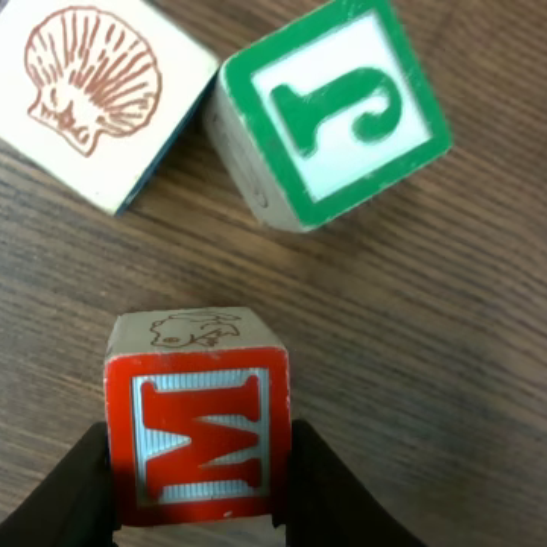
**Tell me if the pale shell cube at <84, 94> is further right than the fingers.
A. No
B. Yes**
A

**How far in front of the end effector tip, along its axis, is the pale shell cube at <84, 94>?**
0.008 m

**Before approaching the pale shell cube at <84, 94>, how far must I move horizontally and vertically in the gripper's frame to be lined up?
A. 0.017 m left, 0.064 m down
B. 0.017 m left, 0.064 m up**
B

